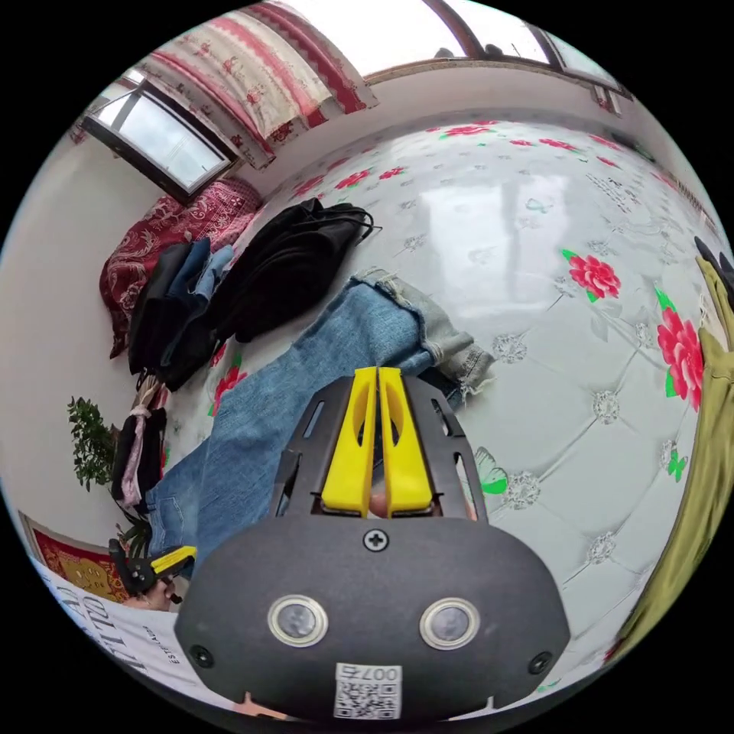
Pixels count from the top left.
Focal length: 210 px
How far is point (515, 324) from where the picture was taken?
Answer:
18.7 cm
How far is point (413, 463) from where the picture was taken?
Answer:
7.0 cm
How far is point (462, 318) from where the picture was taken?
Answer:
21.7 cm
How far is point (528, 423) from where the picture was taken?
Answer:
15.3 cm
